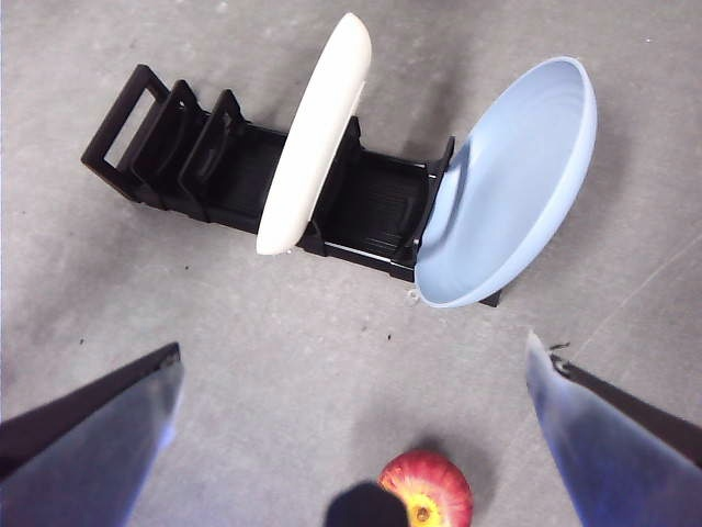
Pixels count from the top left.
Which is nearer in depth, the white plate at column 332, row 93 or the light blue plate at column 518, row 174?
The white plate
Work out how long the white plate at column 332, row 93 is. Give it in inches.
Approximately 6.7 inches
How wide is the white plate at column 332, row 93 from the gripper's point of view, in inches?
Approximately 1.3 inches
